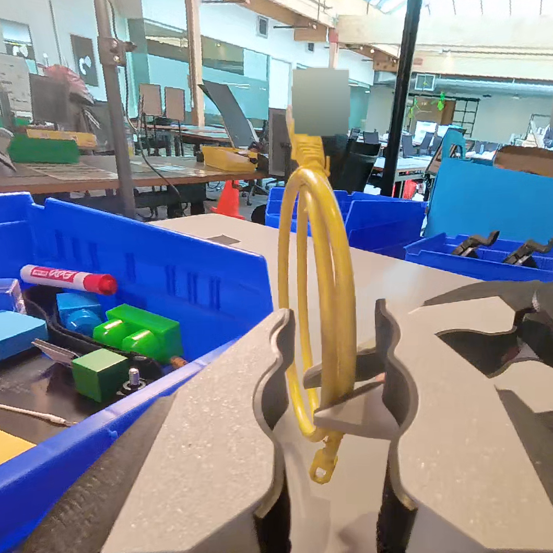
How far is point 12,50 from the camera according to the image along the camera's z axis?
236.23 inches

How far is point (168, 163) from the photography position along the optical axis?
2735 mm

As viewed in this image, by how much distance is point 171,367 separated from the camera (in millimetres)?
347

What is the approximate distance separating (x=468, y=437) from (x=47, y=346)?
1.052ft

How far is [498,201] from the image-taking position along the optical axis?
0.82 m

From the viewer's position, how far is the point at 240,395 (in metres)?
0.09

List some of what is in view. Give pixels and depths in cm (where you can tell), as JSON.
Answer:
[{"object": "coiled yellow network cable", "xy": [324, 258]}, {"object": "grey table", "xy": [406, 274], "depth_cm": 62.1}, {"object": "blue bin", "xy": [161, 263], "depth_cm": 36.6}]

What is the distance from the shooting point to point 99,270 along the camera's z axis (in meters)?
0.41

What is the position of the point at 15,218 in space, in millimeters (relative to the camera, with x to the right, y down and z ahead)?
(-235, -42, 451)

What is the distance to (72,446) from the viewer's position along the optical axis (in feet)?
0.63

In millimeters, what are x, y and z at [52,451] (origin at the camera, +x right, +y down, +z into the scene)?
(-96, 81, 190)

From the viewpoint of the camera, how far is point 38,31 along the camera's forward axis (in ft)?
20.07
